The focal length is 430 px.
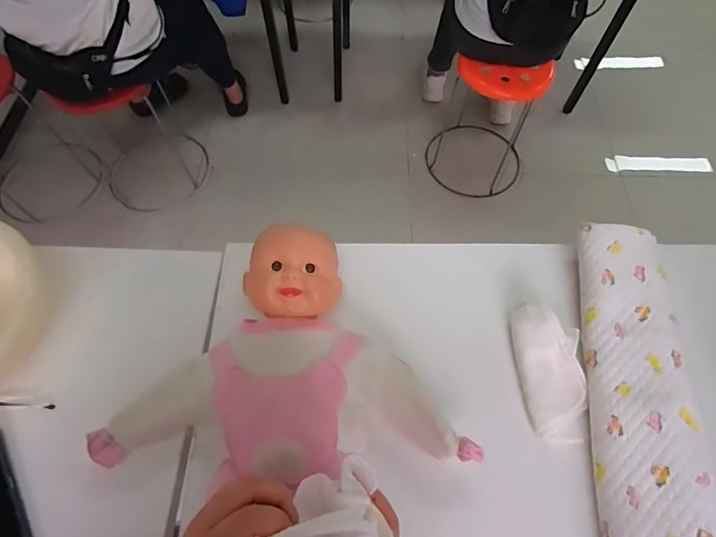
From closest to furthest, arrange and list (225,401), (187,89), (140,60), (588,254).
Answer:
(225,401), (588,254), (140,60), (187,89)

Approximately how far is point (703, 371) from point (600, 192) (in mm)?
1343

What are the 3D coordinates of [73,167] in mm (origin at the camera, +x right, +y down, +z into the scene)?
(-1036, -369, 1533)

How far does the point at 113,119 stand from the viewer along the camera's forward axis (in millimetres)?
1595

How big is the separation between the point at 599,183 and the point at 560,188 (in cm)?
15.2

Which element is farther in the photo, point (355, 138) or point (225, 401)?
point (355, 138)

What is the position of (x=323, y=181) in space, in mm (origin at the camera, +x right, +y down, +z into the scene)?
(-138, -344, 1691)

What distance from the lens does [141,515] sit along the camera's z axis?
0.455 meters

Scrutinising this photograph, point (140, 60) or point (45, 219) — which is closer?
point (140, 60)

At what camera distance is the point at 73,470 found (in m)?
0.465

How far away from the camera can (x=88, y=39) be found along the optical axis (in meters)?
1.018

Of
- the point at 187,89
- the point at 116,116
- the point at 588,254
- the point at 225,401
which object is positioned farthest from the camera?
the point at 187,89

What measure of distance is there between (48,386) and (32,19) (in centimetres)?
98.9

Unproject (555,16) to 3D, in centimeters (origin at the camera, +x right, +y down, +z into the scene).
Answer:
(48.6, -62.0, 105.8)

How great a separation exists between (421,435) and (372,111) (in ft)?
5.059

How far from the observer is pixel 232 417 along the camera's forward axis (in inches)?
16.72

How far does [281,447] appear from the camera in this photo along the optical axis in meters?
0.400

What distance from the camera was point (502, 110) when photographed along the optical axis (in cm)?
166.8

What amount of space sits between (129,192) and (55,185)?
243 millimetres

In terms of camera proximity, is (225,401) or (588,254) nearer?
(225,401)

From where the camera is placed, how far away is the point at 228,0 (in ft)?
4.917

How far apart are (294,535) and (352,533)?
3.7cm

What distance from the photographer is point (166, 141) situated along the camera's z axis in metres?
1.599
